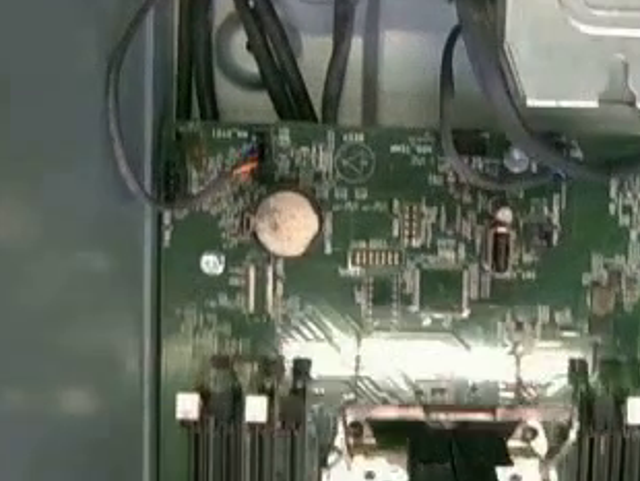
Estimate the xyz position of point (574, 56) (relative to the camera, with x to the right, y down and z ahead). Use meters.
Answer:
(0.054, -0.039, 0.166)

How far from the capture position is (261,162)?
259 millimetres

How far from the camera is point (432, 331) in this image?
26.5 cm

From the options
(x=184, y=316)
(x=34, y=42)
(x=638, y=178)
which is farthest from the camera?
(x=184, y=316)

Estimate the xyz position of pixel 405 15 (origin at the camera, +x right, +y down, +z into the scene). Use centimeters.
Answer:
(2.8, -7.4, 26.1)

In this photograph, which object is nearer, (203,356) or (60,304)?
(60,304)

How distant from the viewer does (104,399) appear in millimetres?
233

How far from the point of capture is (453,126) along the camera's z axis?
0.843 feet

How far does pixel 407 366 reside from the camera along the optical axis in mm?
268

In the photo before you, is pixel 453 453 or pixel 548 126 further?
pixel 548 126

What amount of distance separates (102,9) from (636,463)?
8.39 inches

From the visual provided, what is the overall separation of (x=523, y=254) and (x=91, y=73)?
0.14 meters

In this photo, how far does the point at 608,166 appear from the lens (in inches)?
9.22

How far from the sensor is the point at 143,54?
0.24 metres

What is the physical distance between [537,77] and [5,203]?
0.356 feet

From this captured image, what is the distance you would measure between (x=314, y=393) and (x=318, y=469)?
2.5cm

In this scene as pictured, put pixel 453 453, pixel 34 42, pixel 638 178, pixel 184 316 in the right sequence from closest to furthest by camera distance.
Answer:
pixel 453 453
pixel 34 42
pixel 638 178
pixel 184 316

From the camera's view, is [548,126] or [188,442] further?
[188,442]

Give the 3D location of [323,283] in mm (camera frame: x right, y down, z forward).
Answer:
(2, 13, 265)

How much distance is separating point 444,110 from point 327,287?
0.07 meters

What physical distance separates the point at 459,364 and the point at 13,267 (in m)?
0.15

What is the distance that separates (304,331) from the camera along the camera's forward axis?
268 mm

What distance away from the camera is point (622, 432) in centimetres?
26.2
